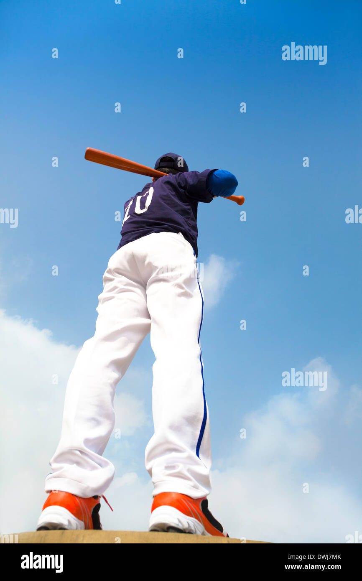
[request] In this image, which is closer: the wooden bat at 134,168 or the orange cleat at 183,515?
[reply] That would be the orange cleat.
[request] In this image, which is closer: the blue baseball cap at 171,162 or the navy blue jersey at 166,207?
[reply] That would be the navy blue jersey.
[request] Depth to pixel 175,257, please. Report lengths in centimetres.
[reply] 245.8 cm from the camera.
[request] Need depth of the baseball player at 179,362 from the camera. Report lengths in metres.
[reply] Close to 2.202 m.
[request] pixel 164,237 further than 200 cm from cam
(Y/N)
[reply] Y
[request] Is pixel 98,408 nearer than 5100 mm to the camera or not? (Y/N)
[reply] Y
